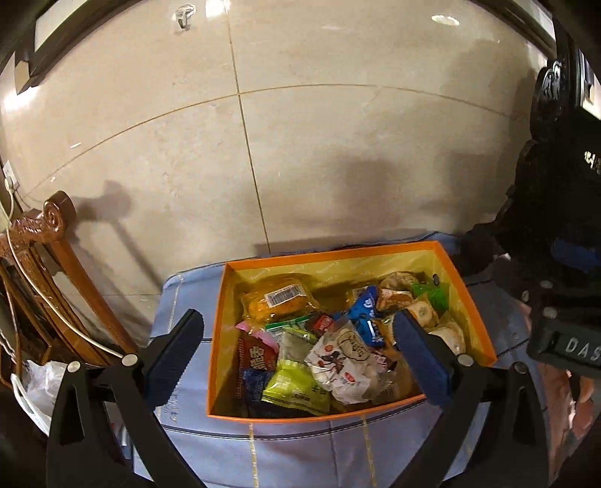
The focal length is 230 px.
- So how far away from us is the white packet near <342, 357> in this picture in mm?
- 212 mm
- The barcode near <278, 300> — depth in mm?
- 290 mm
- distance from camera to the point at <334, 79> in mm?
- 233 mm
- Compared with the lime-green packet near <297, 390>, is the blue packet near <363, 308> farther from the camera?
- yes
